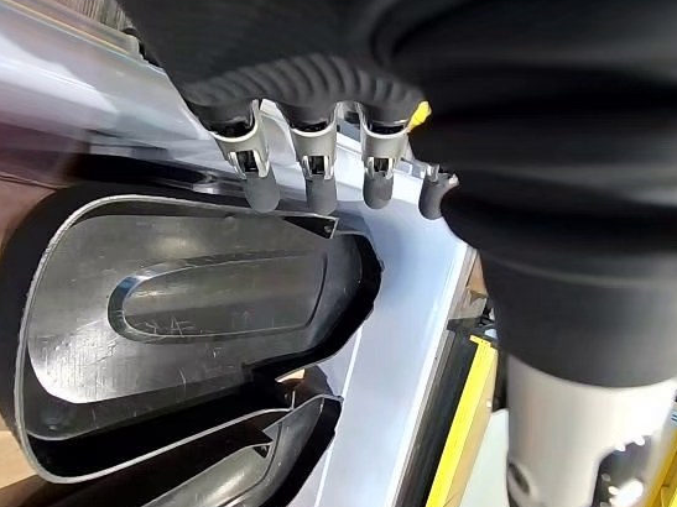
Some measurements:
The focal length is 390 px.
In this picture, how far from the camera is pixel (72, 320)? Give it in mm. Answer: It's 204 mm away.
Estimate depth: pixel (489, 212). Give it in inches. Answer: 2.4 in, roughly.
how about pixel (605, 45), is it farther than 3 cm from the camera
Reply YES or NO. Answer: YES
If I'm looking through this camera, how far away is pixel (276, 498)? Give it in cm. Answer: About 36.2 cm.
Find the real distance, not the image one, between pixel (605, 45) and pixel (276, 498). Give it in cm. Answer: Straight line: 42.4 cm.
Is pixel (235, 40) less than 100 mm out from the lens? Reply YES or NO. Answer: YES
